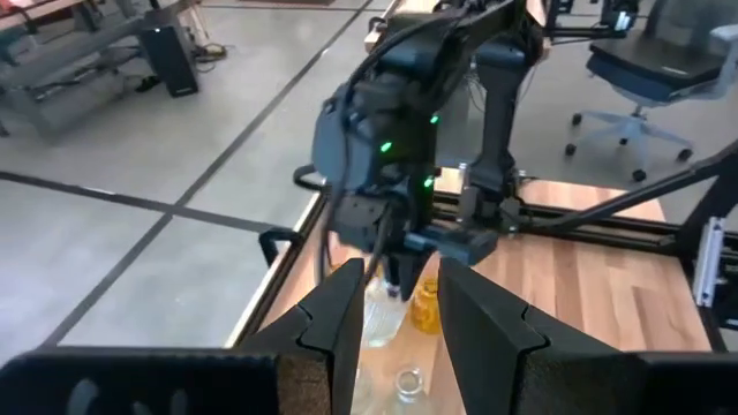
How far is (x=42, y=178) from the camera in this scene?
8.354 feet

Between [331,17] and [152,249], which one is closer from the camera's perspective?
[152,249]

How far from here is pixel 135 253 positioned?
6.553 feet

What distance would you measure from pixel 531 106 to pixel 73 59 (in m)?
3.519

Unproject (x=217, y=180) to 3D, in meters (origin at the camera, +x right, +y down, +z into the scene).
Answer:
(-1.003, -0.196, 2.427)

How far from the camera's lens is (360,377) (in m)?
0.544

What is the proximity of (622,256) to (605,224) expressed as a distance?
8.0 centimetres

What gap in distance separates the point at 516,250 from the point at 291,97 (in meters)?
2.852

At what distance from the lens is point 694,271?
26.07 inches

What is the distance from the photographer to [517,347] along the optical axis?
6.1cm

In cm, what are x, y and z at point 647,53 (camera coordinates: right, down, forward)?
(144.8, -82.3, 193.5)

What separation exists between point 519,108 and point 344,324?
114.82 inches

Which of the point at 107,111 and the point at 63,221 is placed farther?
the point at 107,111

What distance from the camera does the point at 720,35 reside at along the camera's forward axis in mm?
1709

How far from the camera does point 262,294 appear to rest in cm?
69.8

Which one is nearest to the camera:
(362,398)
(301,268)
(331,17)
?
(362,398)

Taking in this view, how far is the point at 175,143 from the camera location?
2.789 meters
